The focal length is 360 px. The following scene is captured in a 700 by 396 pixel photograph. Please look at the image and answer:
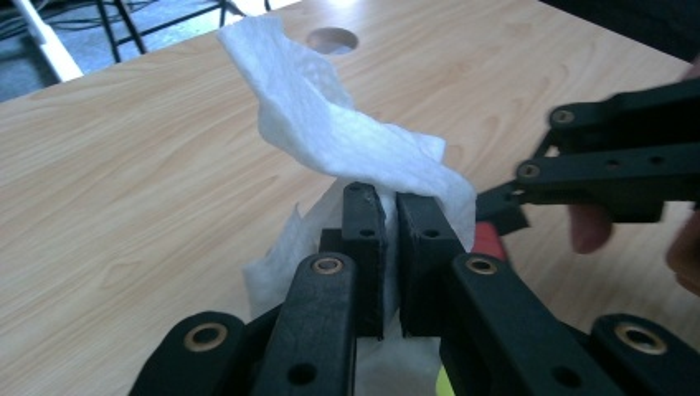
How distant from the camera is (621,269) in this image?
20.4 cm

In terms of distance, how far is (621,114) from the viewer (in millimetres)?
111

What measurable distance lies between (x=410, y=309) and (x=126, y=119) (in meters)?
0.269

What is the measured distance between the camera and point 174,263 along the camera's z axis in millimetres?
194

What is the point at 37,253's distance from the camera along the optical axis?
0.194 m

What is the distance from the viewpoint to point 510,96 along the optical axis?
0.299m

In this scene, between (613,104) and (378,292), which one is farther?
(613,104)

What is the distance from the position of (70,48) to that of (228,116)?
4.995 ft

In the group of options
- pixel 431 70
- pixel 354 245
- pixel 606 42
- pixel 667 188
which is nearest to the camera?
pixel 354 245

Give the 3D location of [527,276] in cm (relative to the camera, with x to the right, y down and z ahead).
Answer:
(9.9, 4.3, 19.9)

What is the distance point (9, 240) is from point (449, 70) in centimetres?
33.2

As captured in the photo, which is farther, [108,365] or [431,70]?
[431,70]

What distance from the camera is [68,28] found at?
141.4 centimetres

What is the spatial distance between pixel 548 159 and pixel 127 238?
212mm

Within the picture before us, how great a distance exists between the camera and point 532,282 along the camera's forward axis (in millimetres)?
197

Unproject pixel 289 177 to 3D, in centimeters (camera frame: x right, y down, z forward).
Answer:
(-3.9, -1.4, 23.4)

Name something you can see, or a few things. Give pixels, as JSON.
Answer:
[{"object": "white wipe", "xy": [331, 124]}]

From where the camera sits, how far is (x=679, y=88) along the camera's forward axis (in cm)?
10.5
